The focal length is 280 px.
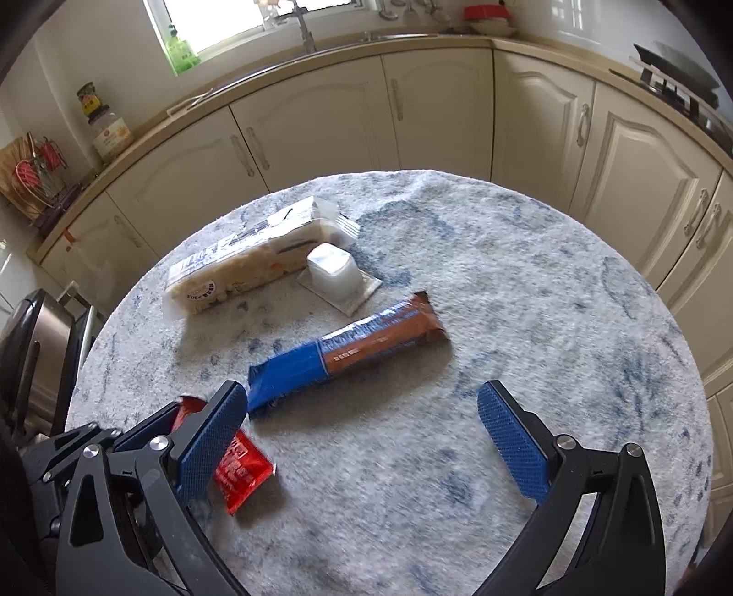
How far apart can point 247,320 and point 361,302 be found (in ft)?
0.258

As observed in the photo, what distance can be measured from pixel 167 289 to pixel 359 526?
0.194 m

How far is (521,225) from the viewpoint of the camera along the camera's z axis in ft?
0.579

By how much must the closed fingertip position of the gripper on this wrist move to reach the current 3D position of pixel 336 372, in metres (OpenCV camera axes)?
(-0.012, -0.002, 0.003)

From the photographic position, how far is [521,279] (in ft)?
0.501

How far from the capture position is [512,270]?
158 millimetres

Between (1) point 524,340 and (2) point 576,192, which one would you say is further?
(2) point 576,192

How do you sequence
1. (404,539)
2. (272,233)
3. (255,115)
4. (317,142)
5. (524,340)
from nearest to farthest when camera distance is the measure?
(404,539) → (524,340) → (272,233) → (255,115) → (317,142)

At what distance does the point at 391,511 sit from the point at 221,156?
33.51 inches

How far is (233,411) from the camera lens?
0.094 m

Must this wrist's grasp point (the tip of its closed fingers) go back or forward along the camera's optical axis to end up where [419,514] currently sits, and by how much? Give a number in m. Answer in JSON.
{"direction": "back", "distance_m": 0.032}

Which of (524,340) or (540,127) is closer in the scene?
(524,340)

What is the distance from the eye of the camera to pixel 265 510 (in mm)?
109

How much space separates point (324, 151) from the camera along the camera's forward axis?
773mm

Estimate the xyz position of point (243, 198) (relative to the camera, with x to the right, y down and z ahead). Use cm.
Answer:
(-36.2, -31.9, 79.0)

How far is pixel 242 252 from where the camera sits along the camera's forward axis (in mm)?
173

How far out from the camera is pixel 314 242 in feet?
0.579

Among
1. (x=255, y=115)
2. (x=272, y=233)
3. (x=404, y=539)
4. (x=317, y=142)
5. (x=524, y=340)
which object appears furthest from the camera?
(x=317, y=142)

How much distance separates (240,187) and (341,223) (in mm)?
734

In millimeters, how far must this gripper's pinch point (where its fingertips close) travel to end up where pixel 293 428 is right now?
47

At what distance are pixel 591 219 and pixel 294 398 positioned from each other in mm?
988

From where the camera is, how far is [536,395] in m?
0.115

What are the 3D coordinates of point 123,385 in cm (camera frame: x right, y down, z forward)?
(-20.5, 7.4, 17.3)

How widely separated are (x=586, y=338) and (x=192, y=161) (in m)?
0.885

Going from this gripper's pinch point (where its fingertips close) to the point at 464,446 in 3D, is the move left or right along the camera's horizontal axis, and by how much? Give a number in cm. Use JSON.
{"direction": "right", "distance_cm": 4.7}

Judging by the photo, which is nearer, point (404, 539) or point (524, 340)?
point (404, 539)

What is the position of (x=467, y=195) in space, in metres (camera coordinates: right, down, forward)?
(0.087, -0.085, 0.205)
